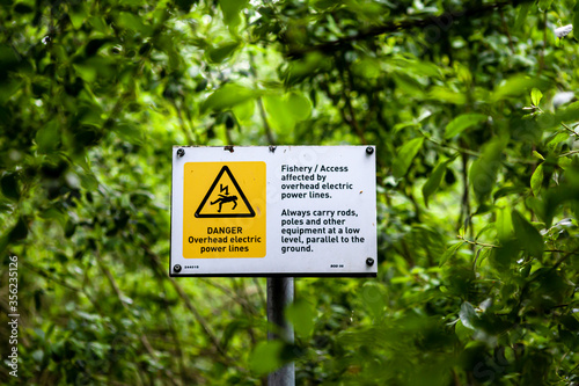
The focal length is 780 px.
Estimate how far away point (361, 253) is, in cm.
127.5
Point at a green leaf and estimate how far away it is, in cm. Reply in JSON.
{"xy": [485, 169], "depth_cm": 89.1}
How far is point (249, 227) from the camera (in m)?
1.284
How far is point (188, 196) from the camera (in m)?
1.290
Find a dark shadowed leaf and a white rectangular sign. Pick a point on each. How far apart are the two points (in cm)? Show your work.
Dark shadowed leaf: at (527, 234), depth ≈ 95.9 cm
White rectangular sign: at (273, 211), depth ≈ 128.5 cm
Offset in the image plane ≈ 31.7 cm
Depth offset = 128.5 - 95.9 = 32.6 cm
Distance = √(offset in the image plane² + depth offset²) = √(31.7² + 32.6²) = 45.5 cm
